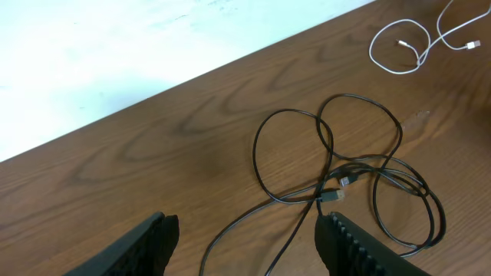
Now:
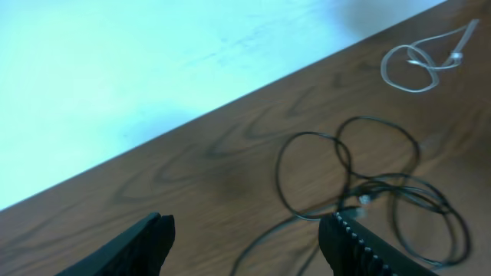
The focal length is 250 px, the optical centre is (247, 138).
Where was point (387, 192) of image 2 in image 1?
[368, 174]
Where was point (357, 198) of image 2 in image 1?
[338, 180]
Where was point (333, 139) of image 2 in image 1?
[314, 117]
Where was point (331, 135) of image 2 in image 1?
[313, 113]
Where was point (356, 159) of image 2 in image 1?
[337, 139]
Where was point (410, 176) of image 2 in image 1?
[390, 158]
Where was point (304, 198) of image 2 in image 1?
[282, 180]
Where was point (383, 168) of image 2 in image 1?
[365, 149]
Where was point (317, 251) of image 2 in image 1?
[294, 235]
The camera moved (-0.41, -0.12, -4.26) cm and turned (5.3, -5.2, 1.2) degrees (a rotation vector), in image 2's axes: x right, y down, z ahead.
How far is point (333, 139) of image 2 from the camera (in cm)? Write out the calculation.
Same point in image 1: (314, 117)
Lens distortion: small
Without the rotation = (314, 117) rotated by (-5.3, 5.2, -1.2) degrees = (338, 138)
Parallax in x = 338 - 333 = 5 px, too small to triangulate
Depth ≈ 50.1 cm
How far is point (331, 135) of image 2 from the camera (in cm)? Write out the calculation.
Same point in image 1: (313, 113)
Lens distortion: small
Without the rotation = (313, 113) rotated by (-5.3, 5.2, -1.2) degrees = (337, 134)
Parallax in x = 337 - 331 = 6 px, too small to triangulate
Depth ≈ 50.7 cm
